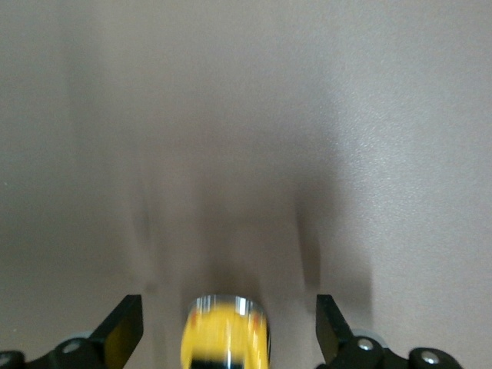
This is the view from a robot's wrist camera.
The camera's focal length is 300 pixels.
**Question:** How far from the tips of my gripper is the car located at (224, 341)?
A. 14 millimeters
B. 32 millimeters
C. 22 millimeters
**Answer:** B

